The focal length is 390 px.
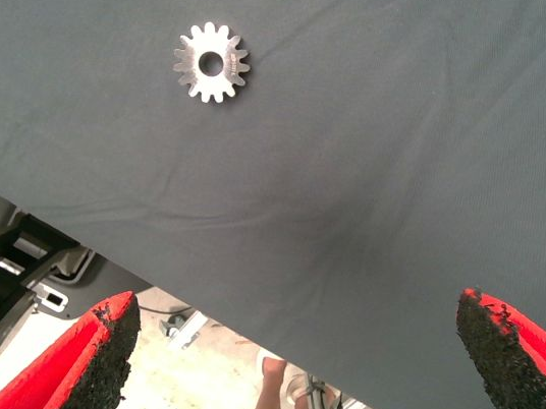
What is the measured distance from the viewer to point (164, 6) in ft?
0.849

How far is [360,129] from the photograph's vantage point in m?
0.299

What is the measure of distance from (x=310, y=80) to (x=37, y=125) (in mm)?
209

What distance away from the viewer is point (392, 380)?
0.404 m

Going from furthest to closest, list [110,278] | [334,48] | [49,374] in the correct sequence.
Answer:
[110,278] → [334,48] → [49,374]

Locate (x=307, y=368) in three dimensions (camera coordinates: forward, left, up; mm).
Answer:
(398, -34, -167)

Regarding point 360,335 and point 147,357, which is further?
point 147,357

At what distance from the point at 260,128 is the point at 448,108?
142 mm

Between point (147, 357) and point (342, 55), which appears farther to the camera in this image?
point (147, 357)

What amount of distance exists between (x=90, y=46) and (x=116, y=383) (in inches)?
10.04

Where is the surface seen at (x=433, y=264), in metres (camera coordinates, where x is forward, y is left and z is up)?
(0.348, -0.142, -0.053)

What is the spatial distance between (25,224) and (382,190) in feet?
2.566

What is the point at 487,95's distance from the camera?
28.8 cm

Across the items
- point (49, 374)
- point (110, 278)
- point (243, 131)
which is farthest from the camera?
point (110, 278)

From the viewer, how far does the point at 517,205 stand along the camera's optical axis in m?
0.325

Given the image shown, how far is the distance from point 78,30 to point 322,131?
187 millimetres

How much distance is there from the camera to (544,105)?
29.1cm

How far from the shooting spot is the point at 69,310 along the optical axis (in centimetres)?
98.1

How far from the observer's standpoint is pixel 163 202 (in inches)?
12.65

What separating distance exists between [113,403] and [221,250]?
0.257m

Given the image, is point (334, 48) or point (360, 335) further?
point (360, 335)

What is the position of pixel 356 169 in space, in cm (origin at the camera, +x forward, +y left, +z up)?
(31.2, -6.6, 2.8)

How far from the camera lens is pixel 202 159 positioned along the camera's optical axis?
30.6 centimetres
